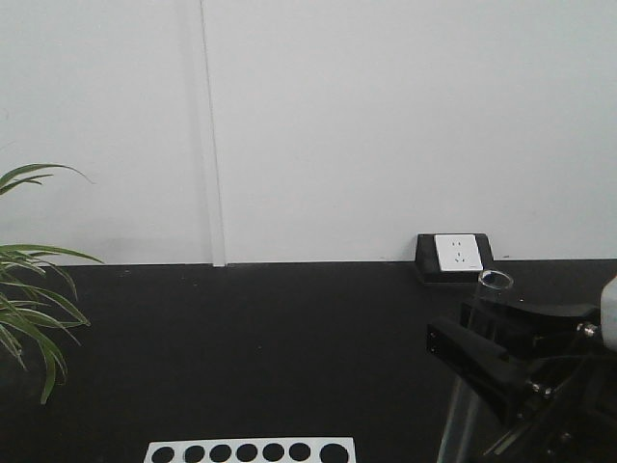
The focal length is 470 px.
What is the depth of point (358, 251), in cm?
104.4
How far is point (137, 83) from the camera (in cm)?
89.8
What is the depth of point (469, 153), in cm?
96.1
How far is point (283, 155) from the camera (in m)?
0.953
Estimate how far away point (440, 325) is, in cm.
28.5
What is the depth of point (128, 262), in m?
1.056
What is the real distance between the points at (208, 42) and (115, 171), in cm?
32.5
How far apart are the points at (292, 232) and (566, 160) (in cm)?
58.2
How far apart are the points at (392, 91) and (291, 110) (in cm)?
19.6
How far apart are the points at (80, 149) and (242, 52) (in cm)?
38.0
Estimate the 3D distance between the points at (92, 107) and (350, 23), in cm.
51.4
